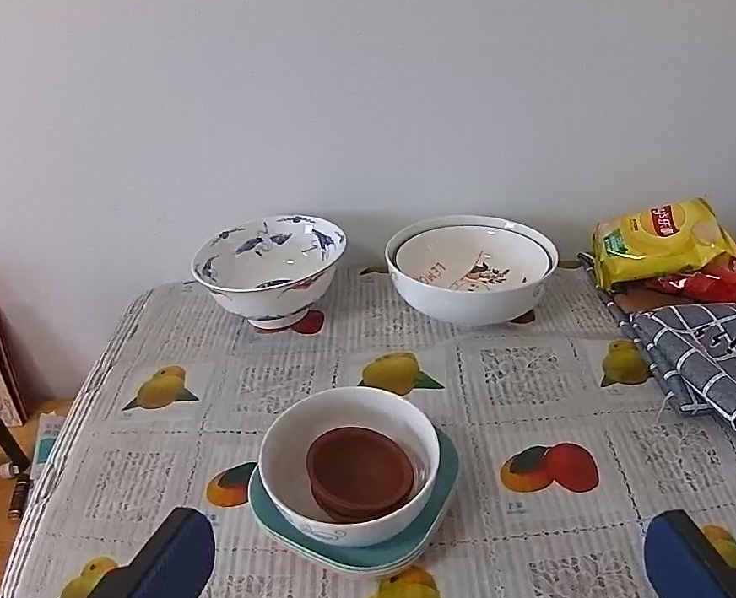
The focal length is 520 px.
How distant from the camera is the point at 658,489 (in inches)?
14.16

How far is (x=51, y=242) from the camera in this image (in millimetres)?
681

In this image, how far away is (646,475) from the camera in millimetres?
374

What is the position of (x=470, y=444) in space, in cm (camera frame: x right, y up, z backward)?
(8.7, -12.5, -42.6)

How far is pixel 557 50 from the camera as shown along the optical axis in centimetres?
57.3

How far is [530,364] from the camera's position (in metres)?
0.507

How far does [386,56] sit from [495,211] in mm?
254

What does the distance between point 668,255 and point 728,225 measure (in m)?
0.273

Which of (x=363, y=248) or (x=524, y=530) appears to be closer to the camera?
(x=524, y=530)

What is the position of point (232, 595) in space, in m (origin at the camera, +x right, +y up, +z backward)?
(-0.104, -0.208, -0.321)

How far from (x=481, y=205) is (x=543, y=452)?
37.4 centimetres

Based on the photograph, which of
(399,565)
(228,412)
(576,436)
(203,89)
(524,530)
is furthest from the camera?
(203,89)

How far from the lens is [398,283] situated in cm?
56.0

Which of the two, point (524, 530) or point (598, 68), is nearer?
point (524, 530)

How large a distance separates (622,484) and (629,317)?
24.6 cm

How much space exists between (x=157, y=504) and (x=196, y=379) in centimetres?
16.0

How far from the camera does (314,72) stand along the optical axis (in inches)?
23.27

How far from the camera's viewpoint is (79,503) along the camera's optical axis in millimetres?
394

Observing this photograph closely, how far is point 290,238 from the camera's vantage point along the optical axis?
665 millimetres

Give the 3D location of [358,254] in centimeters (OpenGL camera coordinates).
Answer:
(-1.4, 6.1, -71.2)

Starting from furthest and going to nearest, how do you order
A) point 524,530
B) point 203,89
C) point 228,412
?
point 203,89 > point 228,412 > point 524,530

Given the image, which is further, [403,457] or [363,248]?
[363,248]

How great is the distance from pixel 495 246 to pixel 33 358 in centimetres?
77.9
